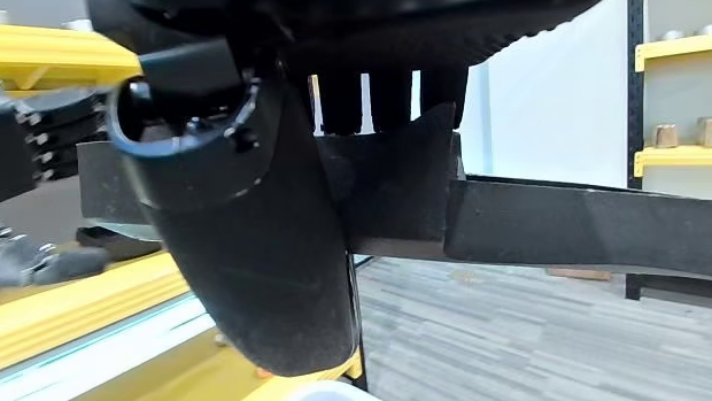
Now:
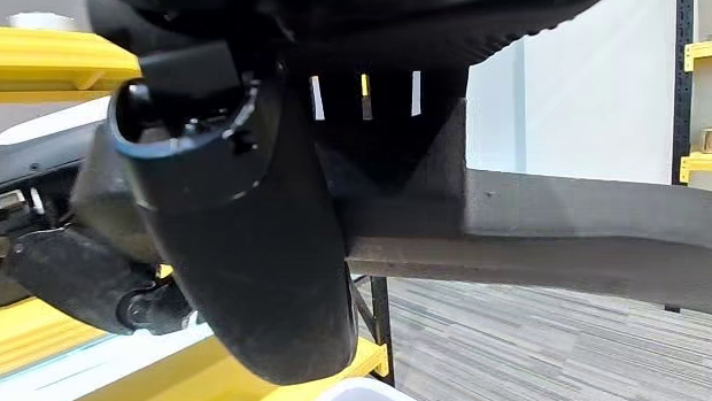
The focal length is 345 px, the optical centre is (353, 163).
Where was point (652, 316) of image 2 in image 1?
[614, 305]
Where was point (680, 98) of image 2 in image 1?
[632, 96]
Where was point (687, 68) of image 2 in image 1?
[638, 68]
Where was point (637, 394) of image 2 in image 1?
[602, 381]
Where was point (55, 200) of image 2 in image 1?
out of view
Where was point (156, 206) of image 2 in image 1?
on the gripper
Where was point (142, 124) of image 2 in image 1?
on the gripper
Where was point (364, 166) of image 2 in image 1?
moved
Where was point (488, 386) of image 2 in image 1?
[460, 381]
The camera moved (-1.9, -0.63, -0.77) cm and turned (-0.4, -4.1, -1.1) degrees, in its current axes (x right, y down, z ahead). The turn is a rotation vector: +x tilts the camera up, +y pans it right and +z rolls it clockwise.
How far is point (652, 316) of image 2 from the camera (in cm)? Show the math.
Same point in image 1: (614, 305)
Lens distortion: small
Without the rotation = (614, 305) rotated by (0.4, 4.1, 1.1) degrees = (651, 316)
Shift in x = 651 - 652 = -1 px, too small to triangulate
Depth by eye ≈ 134.4 cm
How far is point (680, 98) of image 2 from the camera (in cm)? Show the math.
Same point in image 1: (632, 96)
Lens distortion: small
Without the rotation = (632, 96) rotated by (0.4, 4.1, 1.1) degrees = (677, 95)
Shift in x = 677 - 680 = -3 px, too small to triangulate
Depth by eye ≈ 112.5 cm
